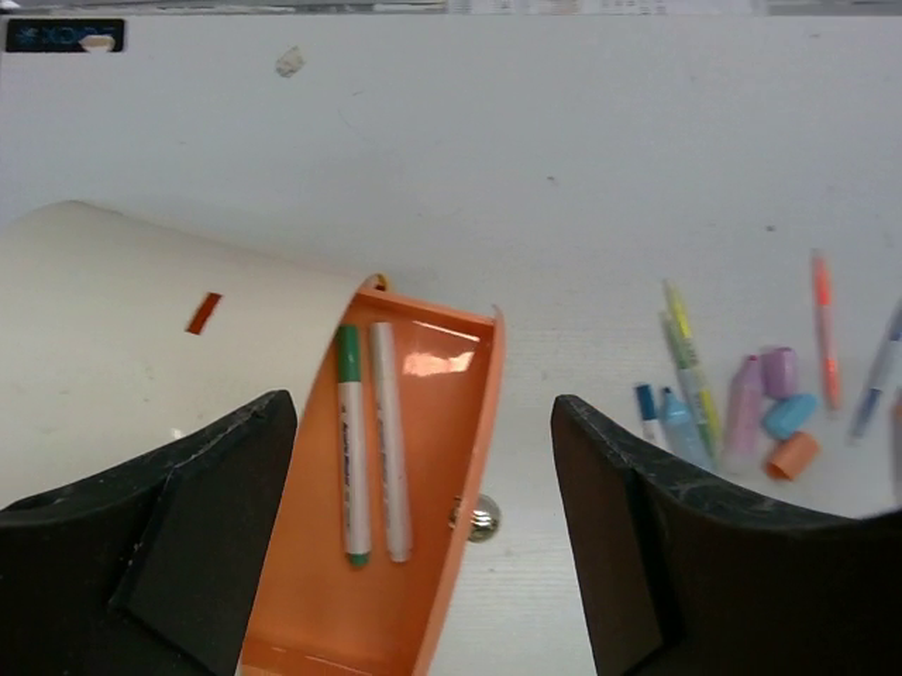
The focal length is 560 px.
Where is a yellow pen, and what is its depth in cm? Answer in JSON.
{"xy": [706, 411], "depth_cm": 47.4}
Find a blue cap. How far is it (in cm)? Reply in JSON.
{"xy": [643, 390], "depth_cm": 47.5}
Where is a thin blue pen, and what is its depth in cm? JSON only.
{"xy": [884, 365], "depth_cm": 48.8}
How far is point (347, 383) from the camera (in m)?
0.285
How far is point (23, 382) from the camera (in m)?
0.221
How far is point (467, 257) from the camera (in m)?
0.492
